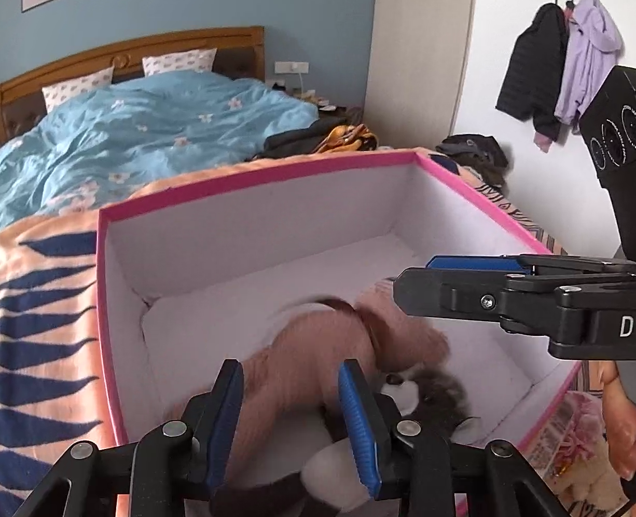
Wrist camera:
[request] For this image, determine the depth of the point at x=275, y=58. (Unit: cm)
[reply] Estimated at 178.8 centimetres.
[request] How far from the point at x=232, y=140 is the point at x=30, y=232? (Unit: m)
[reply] Roughly 0.684 metres.
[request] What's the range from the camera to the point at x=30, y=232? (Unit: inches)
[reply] About 12.7 inches.
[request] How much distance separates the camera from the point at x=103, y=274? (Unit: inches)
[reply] Roughly 5.7 inches from the viewpoint.
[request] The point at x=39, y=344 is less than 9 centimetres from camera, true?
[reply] No
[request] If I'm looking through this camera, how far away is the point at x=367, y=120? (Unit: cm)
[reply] 232.4 centimetres or so.
